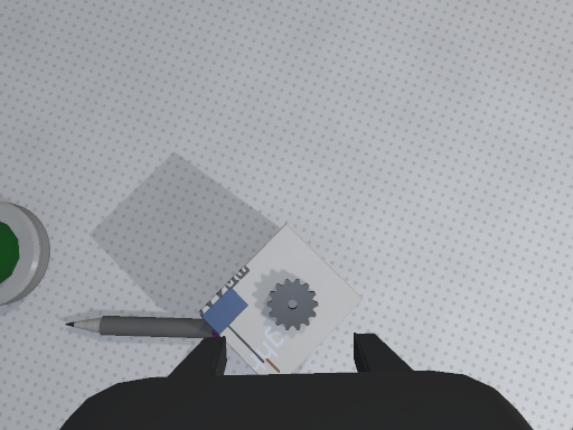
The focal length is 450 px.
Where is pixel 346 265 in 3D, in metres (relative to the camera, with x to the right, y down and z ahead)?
(0.052, 0.044, 0.390)

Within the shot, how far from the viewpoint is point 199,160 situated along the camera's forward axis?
1.315 feet

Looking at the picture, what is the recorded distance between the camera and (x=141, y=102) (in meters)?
0.407

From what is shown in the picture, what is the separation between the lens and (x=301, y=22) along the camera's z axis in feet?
1.357

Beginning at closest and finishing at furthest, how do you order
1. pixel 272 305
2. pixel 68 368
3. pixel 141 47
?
pixel 272 305
pixel 68 368
pixel 141 47

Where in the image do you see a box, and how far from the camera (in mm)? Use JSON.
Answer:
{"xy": [252, 297], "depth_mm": 291}

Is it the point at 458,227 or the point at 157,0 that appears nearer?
the point at 458,227

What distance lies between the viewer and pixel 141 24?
0.415 metres

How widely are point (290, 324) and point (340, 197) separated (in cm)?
15.0

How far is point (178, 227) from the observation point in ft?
1.295

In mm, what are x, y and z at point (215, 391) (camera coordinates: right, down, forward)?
(-12, 29, 75)

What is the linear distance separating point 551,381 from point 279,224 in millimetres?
264

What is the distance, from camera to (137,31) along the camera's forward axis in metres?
0.414

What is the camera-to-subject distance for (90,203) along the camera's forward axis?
39.8 centimetres

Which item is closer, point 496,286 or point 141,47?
point 496,286

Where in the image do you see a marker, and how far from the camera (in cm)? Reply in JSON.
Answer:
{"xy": [147, 326], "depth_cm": 37.0}

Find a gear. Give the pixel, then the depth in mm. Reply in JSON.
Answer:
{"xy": [285, 310], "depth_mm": 281}

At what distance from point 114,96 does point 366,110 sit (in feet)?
0.747

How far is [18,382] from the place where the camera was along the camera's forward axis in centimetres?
38.2

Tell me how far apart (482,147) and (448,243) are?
0.092m
